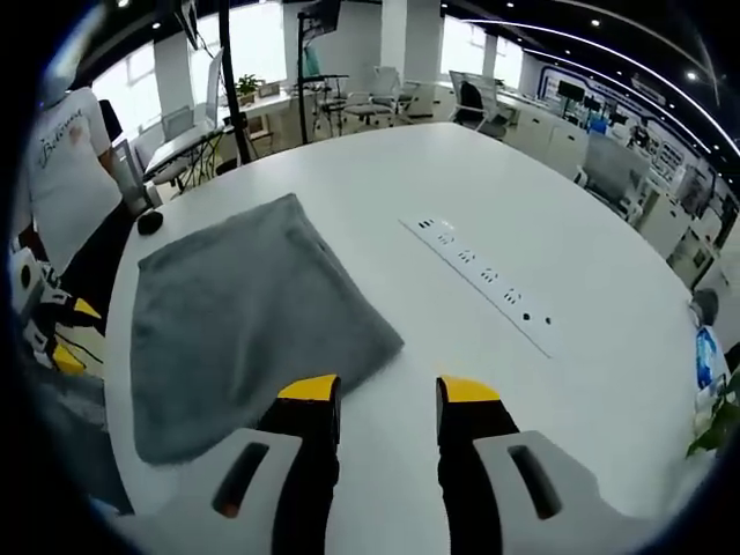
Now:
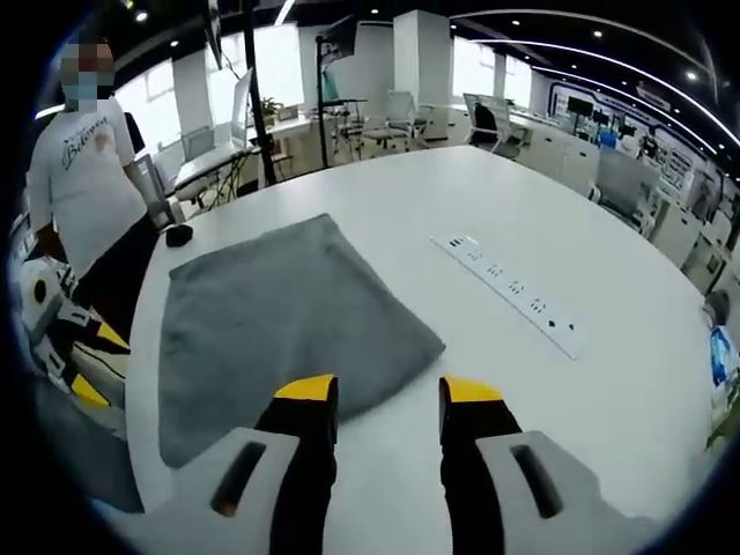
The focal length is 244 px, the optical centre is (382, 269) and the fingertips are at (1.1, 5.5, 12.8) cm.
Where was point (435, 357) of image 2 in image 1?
[394, 352]
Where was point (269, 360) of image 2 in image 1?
[230, 351]
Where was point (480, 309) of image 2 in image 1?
[447, 298]
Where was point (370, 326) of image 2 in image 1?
[328, 317]
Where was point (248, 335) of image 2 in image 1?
[210, 326]
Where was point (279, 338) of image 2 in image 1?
[239, 328]
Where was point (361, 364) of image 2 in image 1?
[318, 357]
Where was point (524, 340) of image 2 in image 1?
[497, 334]
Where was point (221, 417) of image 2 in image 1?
[188, 411]
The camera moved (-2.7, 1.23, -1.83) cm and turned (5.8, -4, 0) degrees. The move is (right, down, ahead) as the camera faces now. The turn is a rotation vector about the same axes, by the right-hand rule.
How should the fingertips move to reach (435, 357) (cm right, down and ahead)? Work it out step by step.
Match in image 1: (394, 352)
Lens distortion: too large to triangulate
Depth ≈ 24.2 cm
Right of the camera ≈ 5.6 cm
Down from the camera ≈ 9.3 cm
Offset = (right, down, depth) - fingertips = (5.6, 9.3, 24.2) - (1.1, 5.5, 12.8) = (4.5, 3.8, 11.4) cm
Would closing now pinch that exact spot? no
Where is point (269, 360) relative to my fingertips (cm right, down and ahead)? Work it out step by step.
Match in image 1: (230, 351)
Lens distortion: too large to triangulate
Depth ≈ 24.2 cm
Right of the camera ≈ -12.7 cm
Down from the camera ≈ 10.3 cm
Offset = (right, down, depth) - fingertips = (-12.7, 10.3, 24.2) - (1.1, 5.5, 12.8) = (-13.8, 4.8, 11.4) cm
Would closing now pinch that exact spot? no
